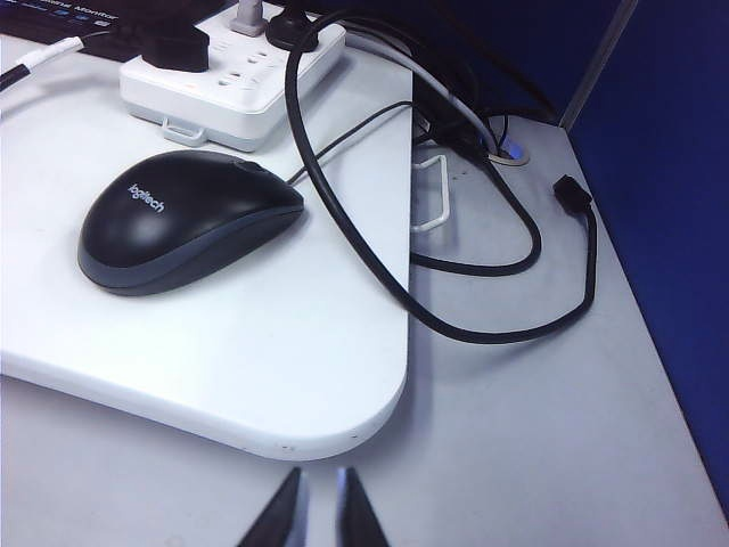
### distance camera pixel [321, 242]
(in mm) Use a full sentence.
Pixel [321, 242] is at a depth of 272 millimetres.

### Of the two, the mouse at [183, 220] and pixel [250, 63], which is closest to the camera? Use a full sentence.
The nearer to the camera, of the mouse at [183, 220] and pixel [250, 63], is the mouse at [183, 220].

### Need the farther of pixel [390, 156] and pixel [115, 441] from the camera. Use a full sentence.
From the camera's viewpoint, the farther of pixel [390, 156] and pixel [115, 441] is pixel [390, 156].

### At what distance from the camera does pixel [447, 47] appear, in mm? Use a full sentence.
The estimated depth of pixel [447, 47] from the camera is 559 millimetres.

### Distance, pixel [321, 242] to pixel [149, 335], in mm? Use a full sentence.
The distance of pixel [321, 242] from pixel [149, 335] is about 98 millimetres.

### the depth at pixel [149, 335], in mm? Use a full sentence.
The estimated depth of pixel [149, 335] from the camera is 209 millimetres.

